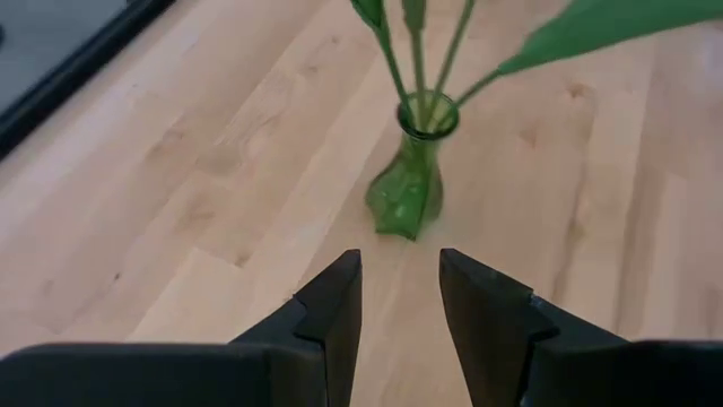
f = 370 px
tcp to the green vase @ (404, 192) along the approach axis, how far 6 in
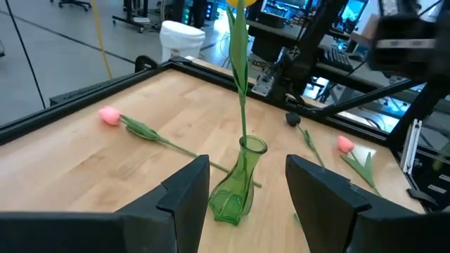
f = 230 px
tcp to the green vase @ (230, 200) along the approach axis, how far 7 in
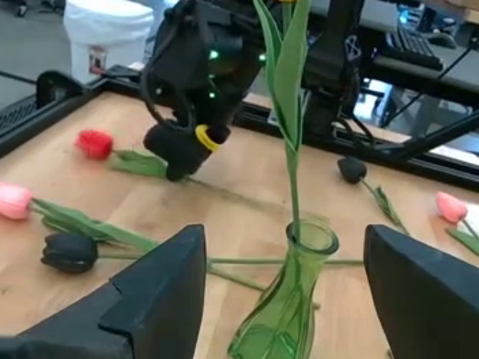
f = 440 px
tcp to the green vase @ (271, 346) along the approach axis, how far 7 in
